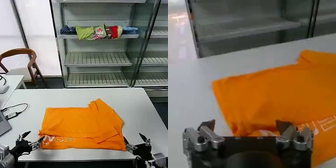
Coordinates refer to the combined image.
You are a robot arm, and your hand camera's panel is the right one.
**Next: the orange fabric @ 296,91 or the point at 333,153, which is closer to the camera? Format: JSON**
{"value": "point at 333,153"}

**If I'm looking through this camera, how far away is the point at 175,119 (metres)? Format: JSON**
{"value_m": 0.332}

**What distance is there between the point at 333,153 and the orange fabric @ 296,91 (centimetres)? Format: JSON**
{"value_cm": 17.4}

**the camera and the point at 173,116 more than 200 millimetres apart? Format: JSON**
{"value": true}

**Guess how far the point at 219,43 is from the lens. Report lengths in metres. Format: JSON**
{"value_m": 1.508}

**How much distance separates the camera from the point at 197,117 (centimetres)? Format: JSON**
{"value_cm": 33.6}

